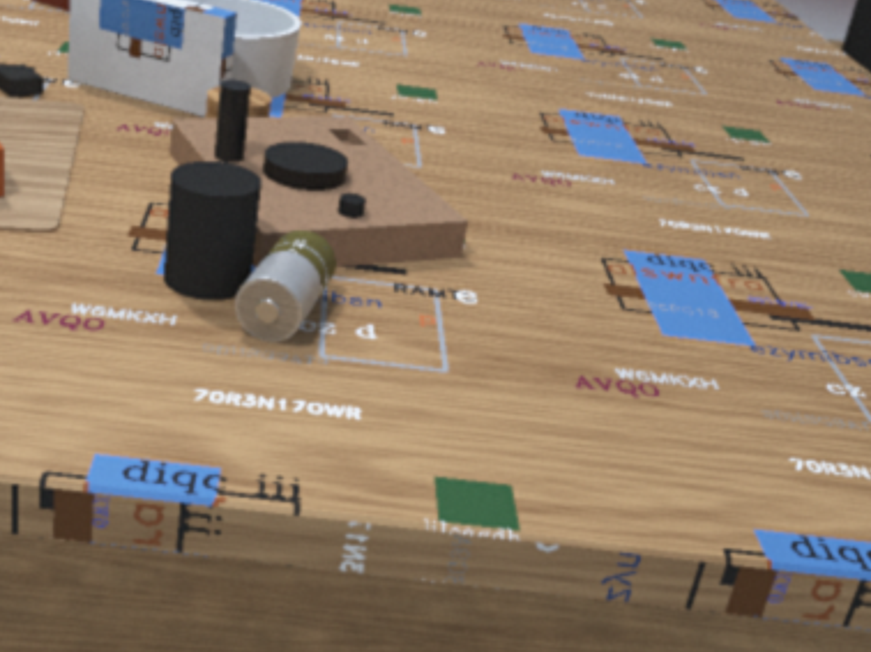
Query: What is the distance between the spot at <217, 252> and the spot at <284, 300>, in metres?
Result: 0.05 m
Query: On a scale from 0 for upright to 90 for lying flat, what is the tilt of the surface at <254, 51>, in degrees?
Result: 2 degrees
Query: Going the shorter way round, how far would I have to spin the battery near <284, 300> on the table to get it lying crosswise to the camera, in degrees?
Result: 79 degrees
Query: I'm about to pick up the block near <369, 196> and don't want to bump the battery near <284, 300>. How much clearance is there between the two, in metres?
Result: 0.01 m
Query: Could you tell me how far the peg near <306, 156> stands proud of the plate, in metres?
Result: 0.01 m
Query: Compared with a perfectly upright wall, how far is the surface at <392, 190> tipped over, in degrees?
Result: 90 degrees
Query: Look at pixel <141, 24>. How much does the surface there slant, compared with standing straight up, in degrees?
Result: 0 degrees
